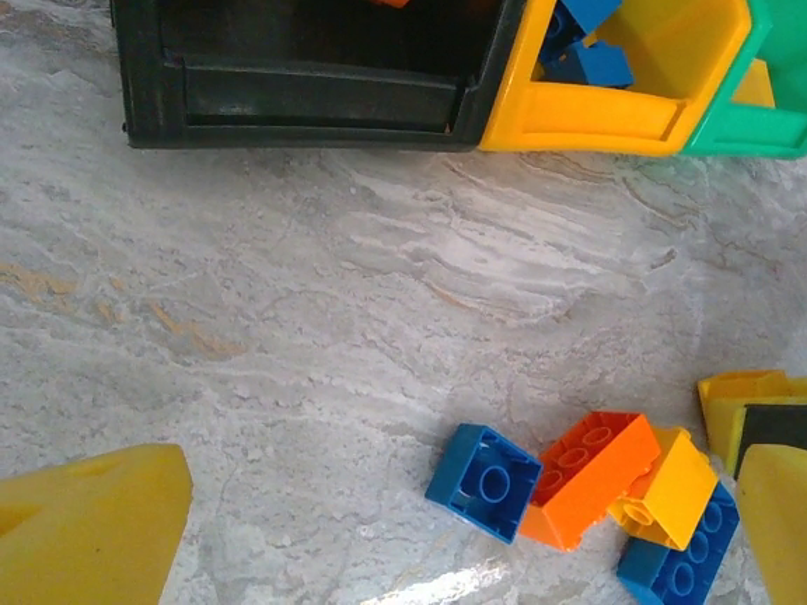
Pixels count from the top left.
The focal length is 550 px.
If this photo were rotated 180 degrees, would the yellow-orange bin at 680,27 end up left of centre?
yes
To centre the yellow-orange bin at 680,27 in a zoomed-in view, which direction should the view window pan, right or left?
right
In this photo, which way should my eyes move to go from the blue brick at 484,479 to the orange brick at 608,450, left or right?
right
